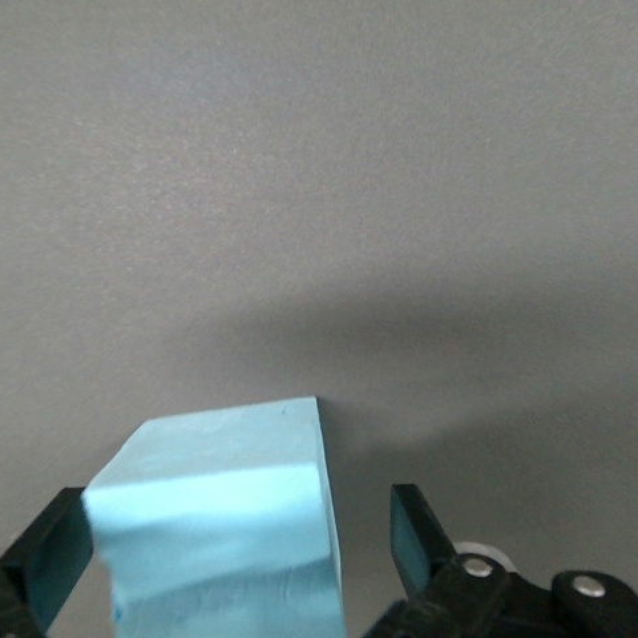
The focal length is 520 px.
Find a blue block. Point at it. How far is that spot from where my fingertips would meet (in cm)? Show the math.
Where the fingertips would meet: pixel (242, 519), depth ≈ 16.4 cm
Blue block: pixel (210, 511), depth ≈ 11.7 cm
Forward = object depth - fingertip depth = 11.7 - 16.4 = -4.7 cm
Right of the fingertips ≈ -0.4 cm
Down from the fingertips ≈ -2.0 cm
Distance = √(forward² + right² + down²) = √((-4.7)² + (-0.4)² + (-2.0)²) = 5.1 cm
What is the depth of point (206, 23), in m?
0.164
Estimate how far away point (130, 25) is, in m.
0.166
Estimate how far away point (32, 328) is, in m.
0.178
